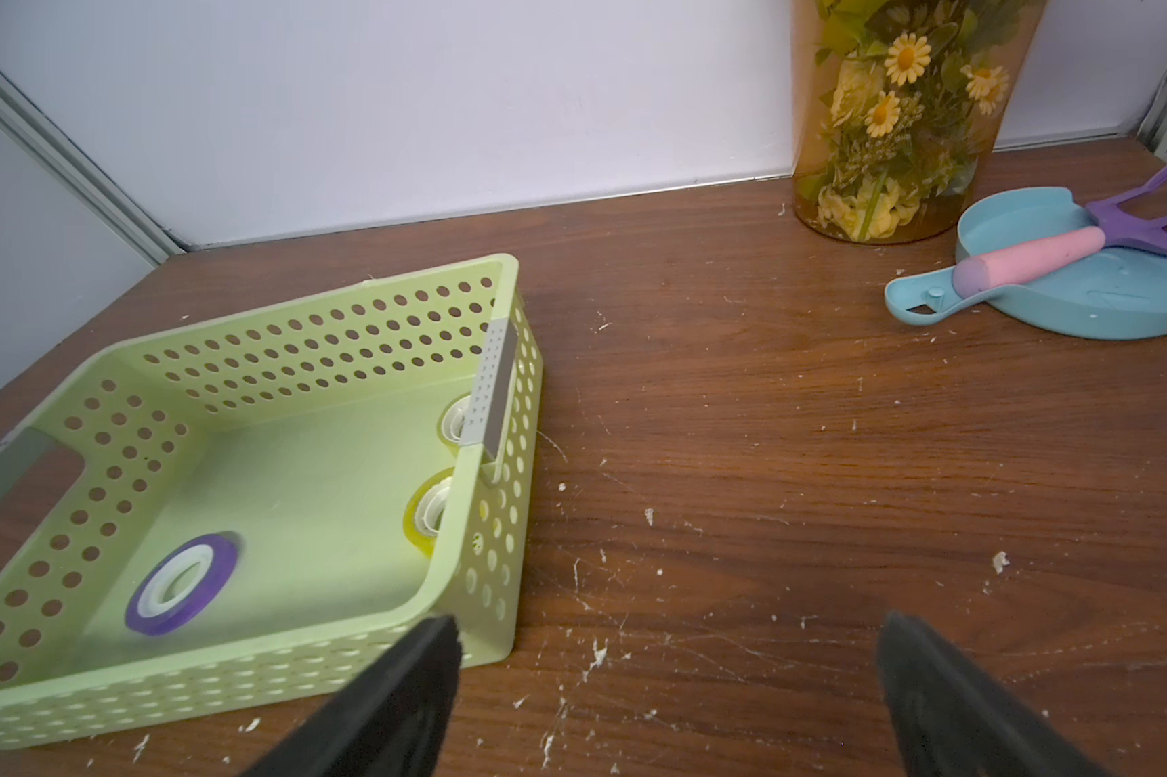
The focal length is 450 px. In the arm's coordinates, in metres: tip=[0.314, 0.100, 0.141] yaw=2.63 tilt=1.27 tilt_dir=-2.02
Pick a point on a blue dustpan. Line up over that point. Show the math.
Blue dustpan: at (1128, 294)
Where the gripper would land: (728, 762)
Gap right in the picture ~ 0.278 m
Gap up in the picture ~ 0.216 m
Picture right, in the arm's axes = (cos(yaw), sin(yaw)) = (cos(2.63), sin(2.63)) = (-0.872, 0.490)
Picture up, in the arm's axes = (-sin(yaw), cos(yaw)) = (-0.490, -0.872)
Move = gap right * picture right + gap up * picture up = 0.278 * (-0.872, 0.490) + 0.216 * (-0.490, -0.872) = (-0.348, -0.052) m
New position = tip + move = (0.314, 0.100) + (-0.348, -0.052) = (-0.034, 0.048) m
Length of the move = sqrt((-0.348)**2 + (-0.052)**2) = 0.352 m
Lined up before moving (within 0.02 m)? 0.352 >= 0.02, so no
